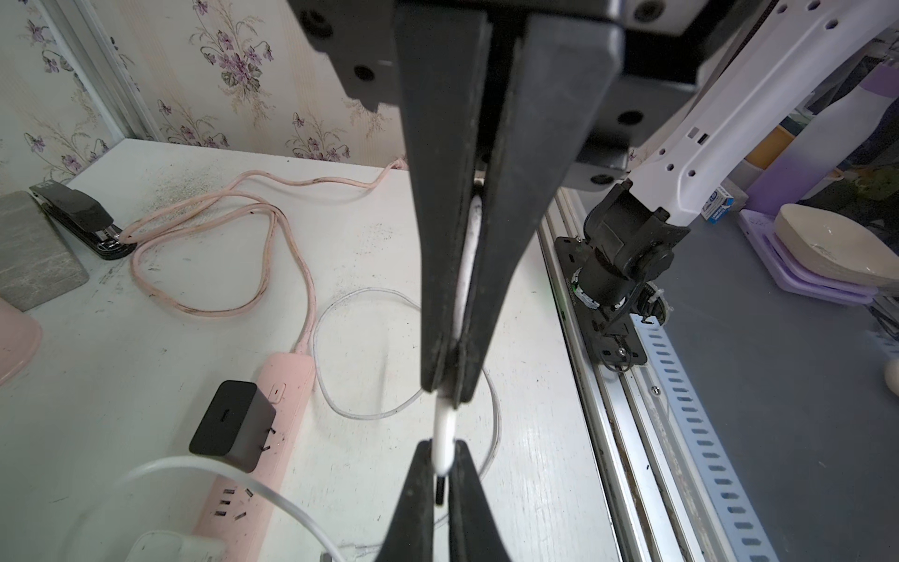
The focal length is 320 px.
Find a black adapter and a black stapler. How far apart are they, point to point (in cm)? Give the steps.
Black adapter: at (231, 423), depth ~ 22.0 cm
Black stapler: at (83, 219), depth ~ 35.2 cm
Gap in the image plane ~ 29.9 cm
Depth gap = 35.2 - 22.0 = 13.2 cm
Straight-line distance = sqrt(gap in the image plane**2 + depth gap**2) = sqrt(29.9**2 + 13.2**2) = 32.7 cm
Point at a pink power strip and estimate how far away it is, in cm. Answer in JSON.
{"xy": [281, 403], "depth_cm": 28.0}
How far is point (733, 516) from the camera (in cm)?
29.1
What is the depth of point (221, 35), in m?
0.501
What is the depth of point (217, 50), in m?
0.515
